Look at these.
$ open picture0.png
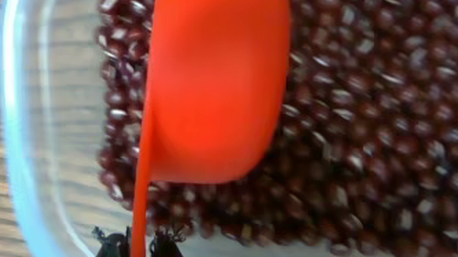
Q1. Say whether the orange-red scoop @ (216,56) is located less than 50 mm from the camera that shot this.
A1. No.

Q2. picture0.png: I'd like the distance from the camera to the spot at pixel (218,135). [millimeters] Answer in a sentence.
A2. Looking through the camera, the spot at pixel (218,135) is about 106 mm away.

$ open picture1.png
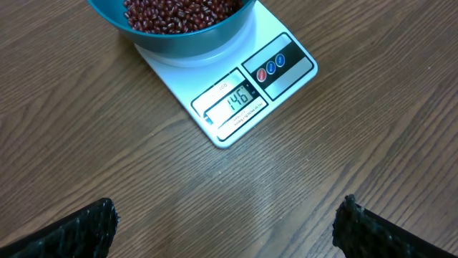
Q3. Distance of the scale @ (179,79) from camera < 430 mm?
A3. Yes.

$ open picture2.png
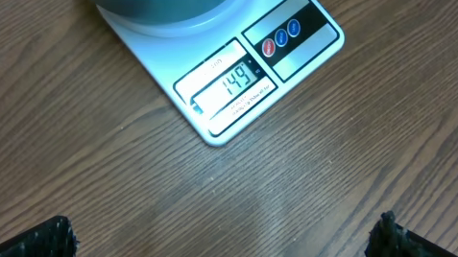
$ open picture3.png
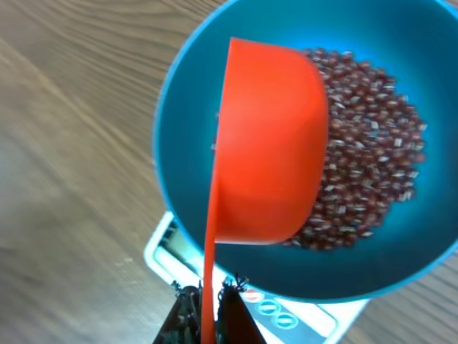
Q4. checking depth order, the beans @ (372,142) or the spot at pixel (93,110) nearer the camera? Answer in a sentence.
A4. For the beans @ (372,142) versus the spot at pixel (93,110), closer to the camera is the beans @ (372,142).

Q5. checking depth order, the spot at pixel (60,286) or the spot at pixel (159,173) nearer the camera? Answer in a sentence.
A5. The nearer to the camera, of the spot at pixel (60,286) and the spot at pixel (159,173), is the spot at pixel (159,173).

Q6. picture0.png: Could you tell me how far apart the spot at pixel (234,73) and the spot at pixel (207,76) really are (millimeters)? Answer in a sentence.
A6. Going straight from the spot at pixel (234,73) to the spot at pixel (207,76) covers 7 mm.

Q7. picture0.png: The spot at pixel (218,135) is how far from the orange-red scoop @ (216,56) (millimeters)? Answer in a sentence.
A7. From the orange-red scoop @ (216,56) to the spot at pixel (218,135) it is 18 mm.

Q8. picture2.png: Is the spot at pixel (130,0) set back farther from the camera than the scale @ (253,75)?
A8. No.

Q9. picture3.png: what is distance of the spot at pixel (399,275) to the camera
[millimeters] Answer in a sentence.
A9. Measured from the camera, the spot at pixel (399,275) is 164 mm away.

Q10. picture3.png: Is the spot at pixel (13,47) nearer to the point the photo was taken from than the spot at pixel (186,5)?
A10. No.

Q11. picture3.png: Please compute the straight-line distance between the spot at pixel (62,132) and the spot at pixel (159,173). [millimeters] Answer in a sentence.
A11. As the crow flies, the spot at pixel (62,132) to the spot at pixel (159,173) is 200 mm.

